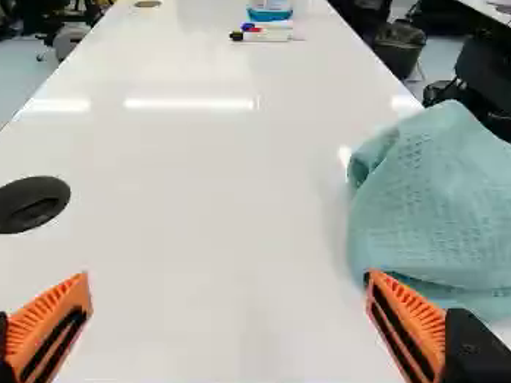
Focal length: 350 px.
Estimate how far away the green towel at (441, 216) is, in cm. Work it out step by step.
Actual size ≈ 16.7 cm
Edge pixels: (398, 125), (490, 319)
Apparent size = √((490 − 398)² + (319 − 125)²) = 215 px
Distance = focal length × actual size / apparent size = 350 × 16.7 / 215 = 27.2 cm
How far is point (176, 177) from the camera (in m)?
0.39
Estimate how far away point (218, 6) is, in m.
0.94
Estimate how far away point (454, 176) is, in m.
0.27
